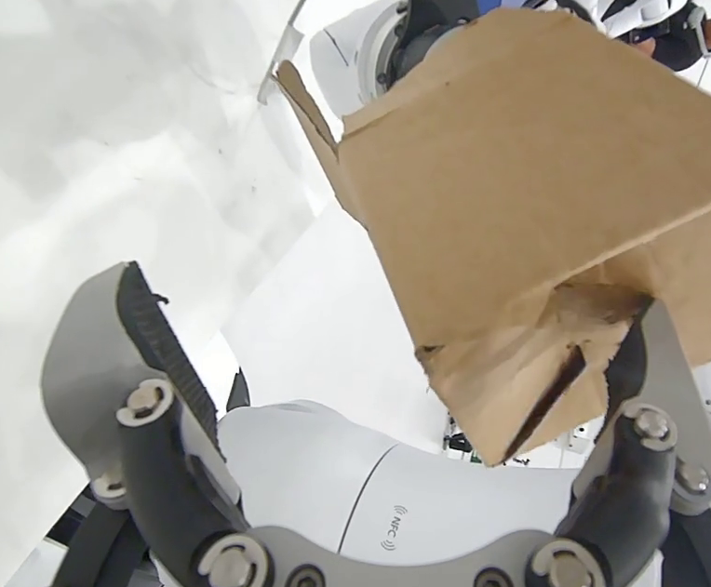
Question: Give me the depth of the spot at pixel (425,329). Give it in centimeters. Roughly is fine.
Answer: 9 cm

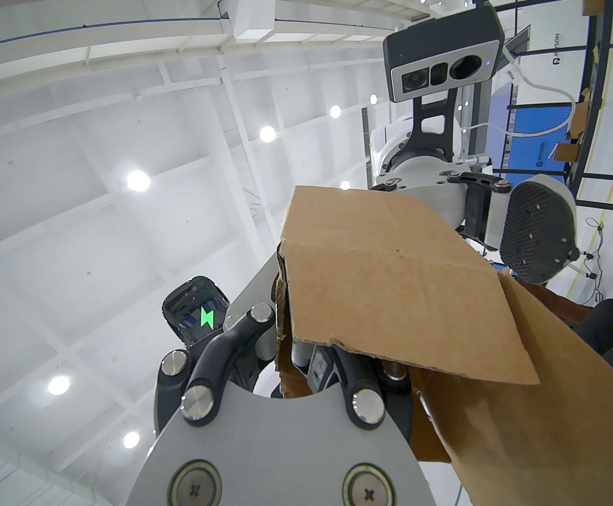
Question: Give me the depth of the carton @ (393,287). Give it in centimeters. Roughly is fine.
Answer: 7 cm

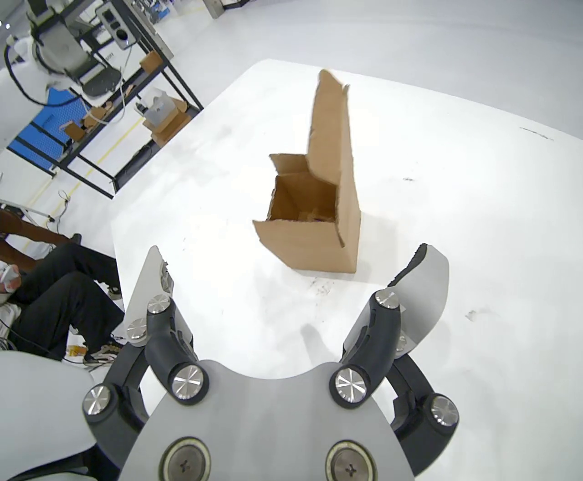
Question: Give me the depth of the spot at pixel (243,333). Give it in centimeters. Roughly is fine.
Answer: 27 cm

